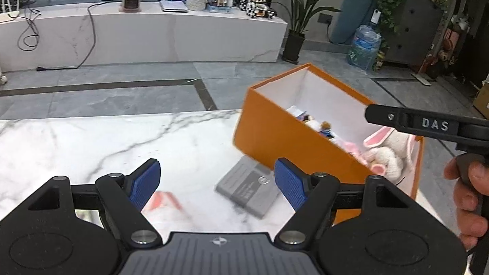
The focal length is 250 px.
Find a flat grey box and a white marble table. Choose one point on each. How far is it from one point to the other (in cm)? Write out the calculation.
Flat grey box: at (248, 190), depth ≈ 34.8 cm
White marble table: at (48, 148), depth ≈ 34.6 cm
Difference in the image plane ≈ 33.0 cm
Depth difference = 34.8 - 34.6 = 0.2 cm
Distance = √(difference in the image plane² + depth difference²) = √(33.0² + 0.2²) = 33.0 cm
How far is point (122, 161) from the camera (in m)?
0.365
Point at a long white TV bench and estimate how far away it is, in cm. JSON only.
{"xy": [150, 36], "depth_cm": 135.6}
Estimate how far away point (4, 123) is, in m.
0.355
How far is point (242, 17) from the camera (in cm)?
151.5
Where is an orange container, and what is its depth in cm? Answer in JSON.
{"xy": [272, 134], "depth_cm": 37.1}
